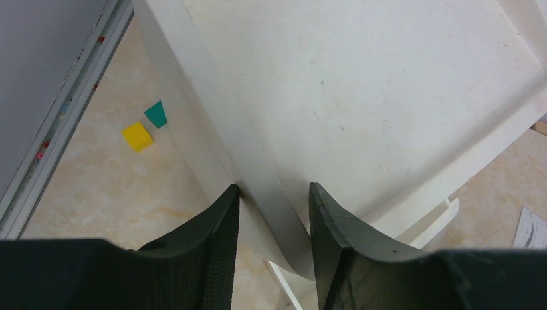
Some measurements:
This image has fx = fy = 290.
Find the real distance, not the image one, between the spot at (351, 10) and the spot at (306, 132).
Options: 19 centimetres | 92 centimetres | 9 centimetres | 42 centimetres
9 centimetres
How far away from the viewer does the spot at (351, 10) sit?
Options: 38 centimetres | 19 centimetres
19 centimetres
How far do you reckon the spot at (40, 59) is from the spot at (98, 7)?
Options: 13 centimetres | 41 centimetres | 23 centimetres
13 centimetres
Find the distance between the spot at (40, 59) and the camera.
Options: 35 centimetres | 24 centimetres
35 centimetres
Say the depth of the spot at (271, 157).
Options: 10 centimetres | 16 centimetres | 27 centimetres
16 centimetres
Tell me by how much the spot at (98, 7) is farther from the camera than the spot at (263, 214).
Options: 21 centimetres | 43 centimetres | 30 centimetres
30 centimetres
